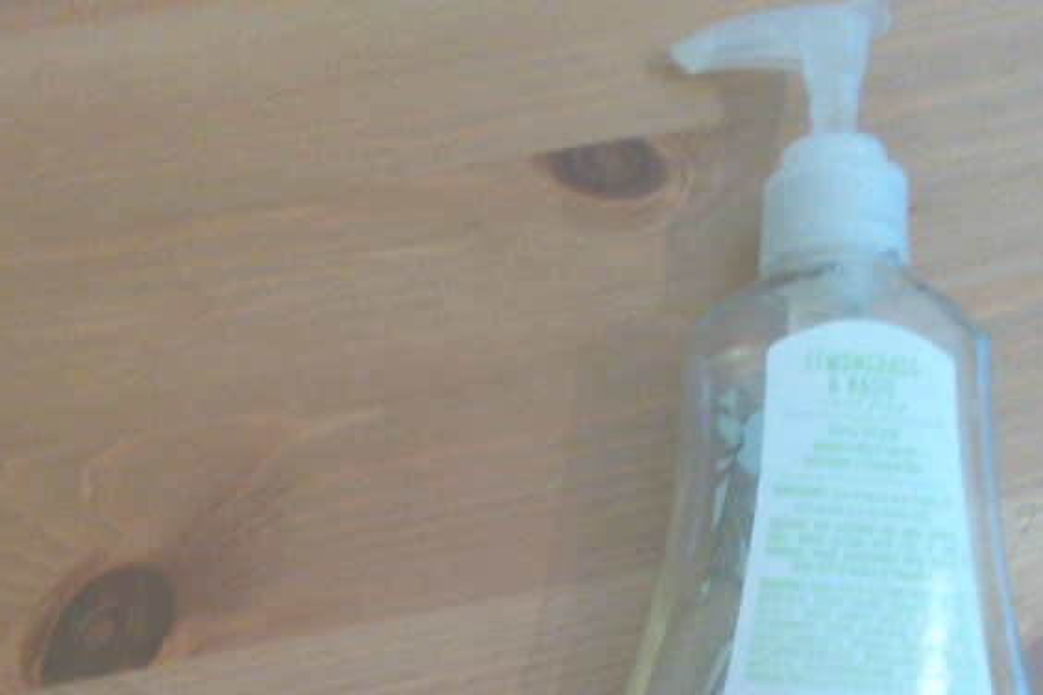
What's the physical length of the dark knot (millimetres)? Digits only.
24
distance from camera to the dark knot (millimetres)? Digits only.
242
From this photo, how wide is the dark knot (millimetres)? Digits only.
13
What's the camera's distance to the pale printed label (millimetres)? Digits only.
176
